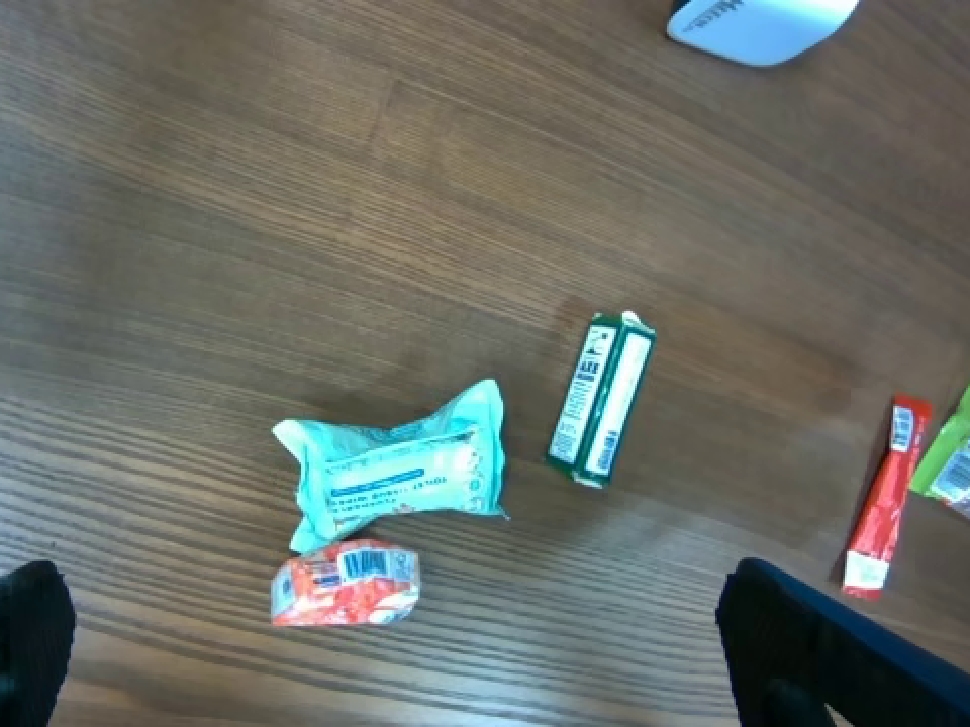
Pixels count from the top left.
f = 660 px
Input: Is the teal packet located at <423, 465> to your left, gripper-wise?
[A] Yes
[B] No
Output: B
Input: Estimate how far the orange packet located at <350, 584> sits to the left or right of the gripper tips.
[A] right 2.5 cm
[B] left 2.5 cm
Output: B
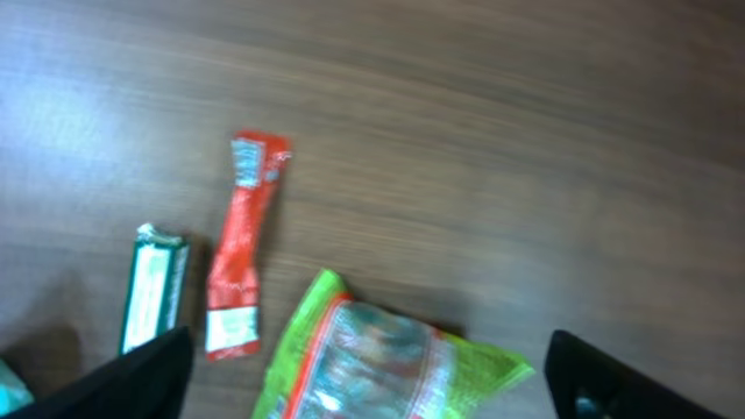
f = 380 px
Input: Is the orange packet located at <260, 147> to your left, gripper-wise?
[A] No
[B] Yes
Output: B
